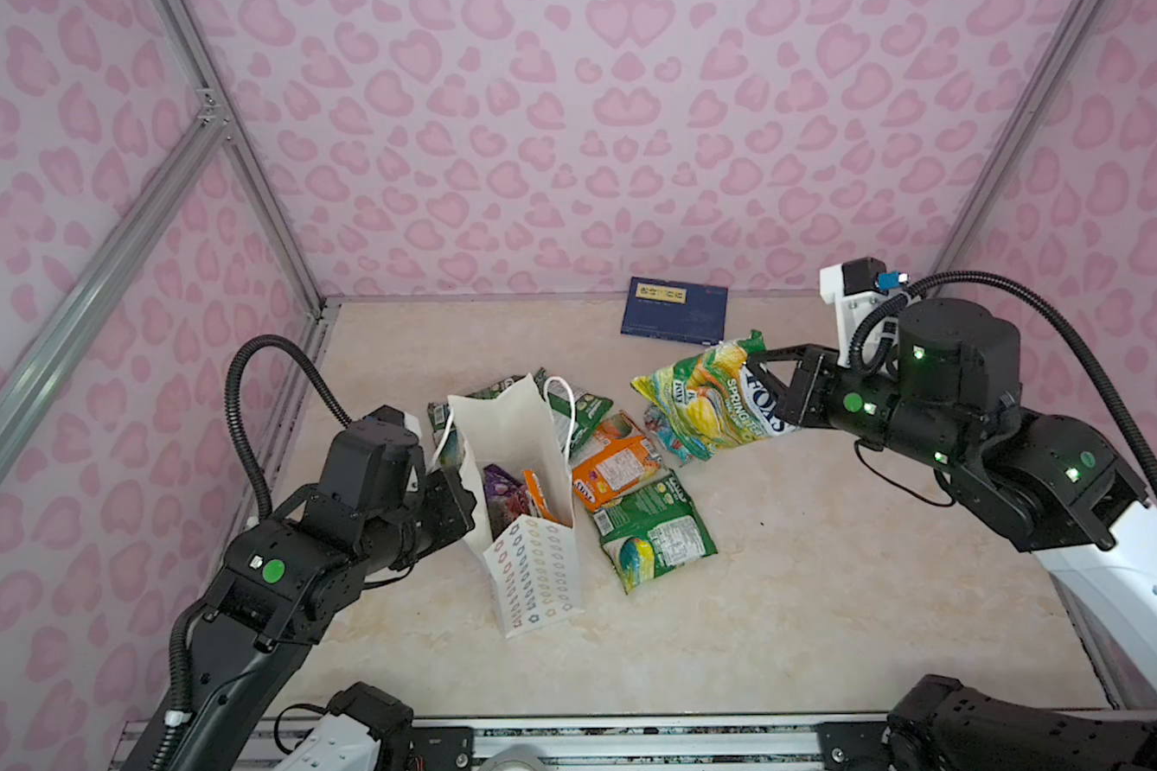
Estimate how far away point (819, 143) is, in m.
1.030
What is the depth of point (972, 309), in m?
0.444
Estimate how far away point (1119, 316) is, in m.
0.853
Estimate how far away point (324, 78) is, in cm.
93.6
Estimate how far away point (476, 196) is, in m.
1.092
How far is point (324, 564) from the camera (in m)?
0.443
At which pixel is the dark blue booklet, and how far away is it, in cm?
(678, 312), 120.6 cm
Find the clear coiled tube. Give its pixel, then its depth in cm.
(529, 757), 70.8 cm
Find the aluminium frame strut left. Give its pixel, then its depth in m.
(203, 125), 0.902 m
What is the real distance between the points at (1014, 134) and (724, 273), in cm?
49.9
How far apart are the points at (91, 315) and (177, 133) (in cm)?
32.3
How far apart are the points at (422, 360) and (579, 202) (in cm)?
39.0
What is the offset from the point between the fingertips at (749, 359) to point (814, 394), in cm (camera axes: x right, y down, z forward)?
2.7, 2.8, -10.2
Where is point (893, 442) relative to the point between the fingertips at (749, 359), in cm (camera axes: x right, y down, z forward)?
7.8, 6.2, -13.0
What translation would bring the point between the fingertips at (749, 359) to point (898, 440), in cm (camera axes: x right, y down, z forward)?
8.0, 6.0, -13.4
